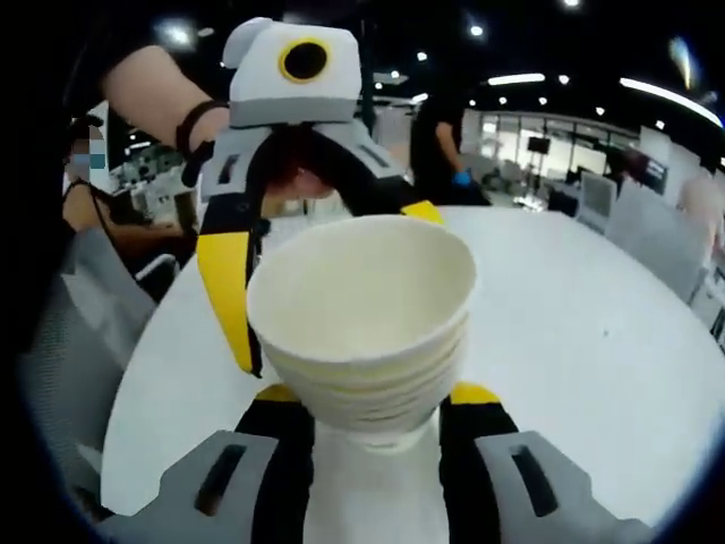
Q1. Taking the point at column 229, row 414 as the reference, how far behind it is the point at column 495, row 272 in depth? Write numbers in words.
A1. Eight inches.

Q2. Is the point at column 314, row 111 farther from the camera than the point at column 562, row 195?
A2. No.

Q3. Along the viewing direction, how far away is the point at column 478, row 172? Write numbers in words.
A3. One hundred eighty-one inches.

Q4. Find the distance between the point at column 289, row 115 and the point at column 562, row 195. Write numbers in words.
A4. One hundred seventy inches.

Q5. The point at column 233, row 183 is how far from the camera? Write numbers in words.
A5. Three inches.

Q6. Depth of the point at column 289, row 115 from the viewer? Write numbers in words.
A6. Four inches.

